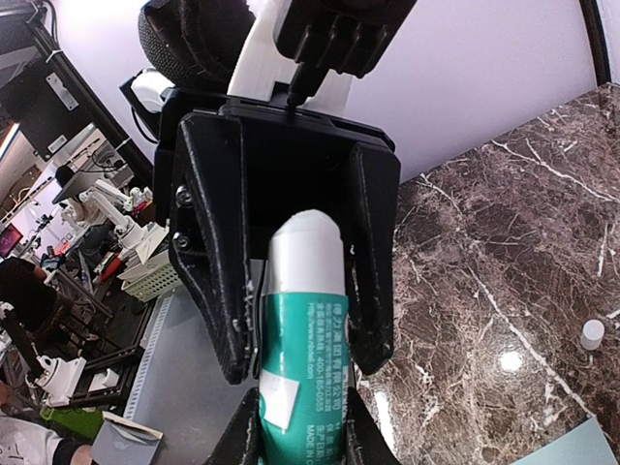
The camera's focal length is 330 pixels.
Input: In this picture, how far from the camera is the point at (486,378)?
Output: Roughly 28.4 cm from the viewpoint.
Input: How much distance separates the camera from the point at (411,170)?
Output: Roughly 63.7 cm.
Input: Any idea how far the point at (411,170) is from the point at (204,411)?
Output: It comes to 57.9 cm.
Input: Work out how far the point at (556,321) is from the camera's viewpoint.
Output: About 27.5 cm.
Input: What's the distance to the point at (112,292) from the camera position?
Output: I'd say 334.4 cm.
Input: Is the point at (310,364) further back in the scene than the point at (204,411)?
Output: Nope
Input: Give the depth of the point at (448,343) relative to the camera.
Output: Roughly 34.1 cm.
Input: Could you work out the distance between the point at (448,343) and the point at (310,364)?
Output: Best guess: 33.0 cm.
